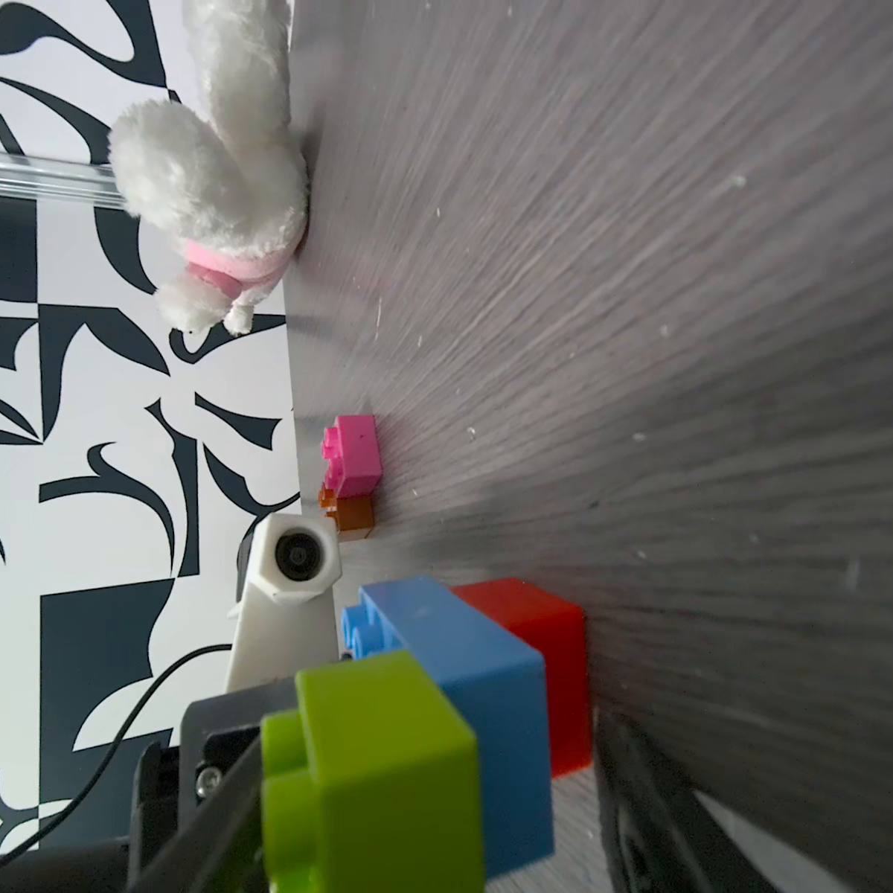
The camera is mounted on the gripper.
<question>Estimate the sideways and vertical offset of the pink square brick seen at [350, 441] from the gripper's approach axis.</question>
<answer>left: 0.061 metres, down: 0.021 metres</answer>
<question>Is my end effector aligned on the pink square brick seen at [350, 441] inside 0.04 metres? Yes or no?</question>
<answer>no</answer>
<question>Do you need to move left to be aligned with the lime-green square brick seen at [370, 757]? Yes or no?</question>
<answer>yes</answer>
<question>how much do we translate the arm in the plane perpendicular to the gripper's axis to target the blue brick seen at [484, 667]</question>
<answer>right: 0.002 metres, up: 0.022 metres</answer>
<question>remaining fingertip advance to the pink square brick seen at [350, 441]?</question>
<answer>0.163 metres</answer>
